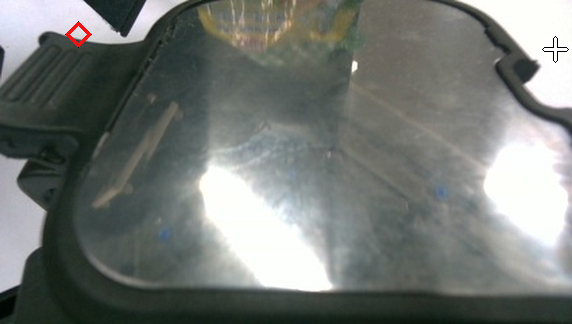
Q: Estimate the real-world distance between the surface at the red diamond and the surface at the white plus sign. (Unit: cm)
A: 34.1
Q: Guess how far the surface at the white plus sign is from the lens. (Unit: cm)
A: 19.7
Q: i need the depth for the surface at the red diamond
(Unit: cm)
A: 22.2
